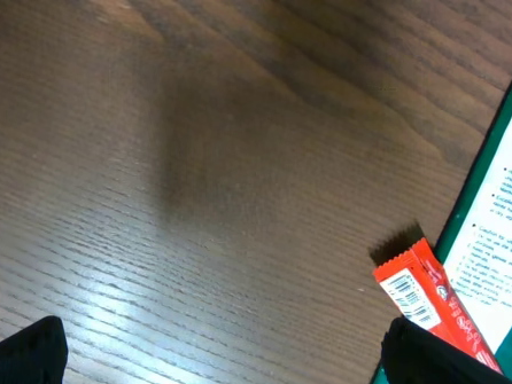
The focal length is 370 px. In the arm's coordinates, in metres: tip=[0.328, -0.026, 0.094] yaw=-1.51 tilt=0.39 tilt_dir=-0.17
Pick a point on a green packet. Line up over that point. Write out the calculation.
Green packet: pixel (511, 248)
Where the gripper would land: (202, 255)
Offset right in the image ~ 0.162 m
Offset up in the image ~ 0.006 m
Image right, in the arm's axes = (cos(yaw), sin(yaw)) = (cos(-1.51), sin(-1.51)) = (0.061, -0.998)
Image up, in the arm's axes = (-sin(yaw), cos(yaw)) = (0.998, 0.061)
Move = offset right * image right + offset up * image up = 0.162 * (0.061, -0.998) + 0.006 * (0.998, 0.061) = (0.016, -0.161) m
Goal = tip + move = (0.328, -0.026) + (0.016, -0.161) = (0.344, -0.187) m
Length of the move = sqrt(0.016**2 + (-0.161)**2) = 0.162 m
Already lined up (within 0.02 m)? 0.162 >= 0.02, so no
